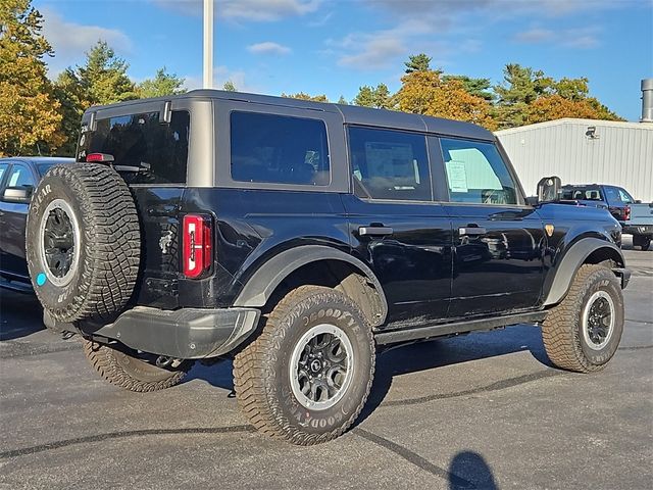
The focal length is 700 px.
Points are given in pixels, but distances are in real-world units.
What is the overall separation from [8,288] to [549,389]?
19.1 ft

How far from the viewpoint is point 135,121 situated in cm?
446

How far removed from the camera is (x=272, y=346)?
13.1ft

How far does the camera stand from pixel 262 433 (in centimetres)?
423

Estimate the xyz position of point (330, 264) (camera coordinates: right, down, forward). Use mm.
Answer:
(23, 126, 4430)

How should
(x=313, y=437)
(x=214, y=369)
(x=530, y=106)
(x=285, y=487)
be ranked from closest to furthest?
1. (x=285, y=487)
2. (x=313, y=437)
3. (x=214, y=369)
4. (x=530, y=106)

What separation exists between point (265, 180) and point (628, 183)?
29548 mm

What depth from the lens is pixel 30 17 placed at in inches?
1133

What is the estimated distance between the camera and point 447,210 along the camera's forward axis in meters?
5.09

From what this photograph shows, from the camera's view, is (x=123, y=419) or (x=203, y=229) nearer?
(x=203, y=229)

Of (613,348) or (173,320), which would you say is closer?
(173,320)

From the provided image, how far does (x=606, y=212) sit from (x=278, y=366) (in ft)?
13.0

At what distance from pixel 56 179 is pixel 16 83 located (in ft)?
86.2

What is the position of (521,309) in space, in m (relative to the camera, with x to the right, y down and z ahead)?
(1.59, 0.53, 5.71)

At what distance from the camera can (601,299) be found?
6.23m

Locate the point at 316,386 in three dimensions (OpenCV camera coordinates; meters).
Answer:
(-0.06, 0.86, 4.24)

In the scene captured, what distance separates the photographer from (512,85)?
6359 centimetres

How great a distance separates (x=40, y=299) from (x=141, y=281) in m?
0.68

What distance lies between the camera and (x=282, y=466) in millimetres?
3801

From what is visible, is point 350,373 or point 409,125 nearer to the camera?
point 350,373

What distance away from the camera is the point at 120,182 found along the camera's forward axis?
13.2ft

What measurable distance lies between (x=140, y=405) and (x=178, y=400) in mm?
278

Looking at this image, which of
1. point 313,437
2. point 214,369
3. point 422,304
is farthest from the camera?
point 214,369
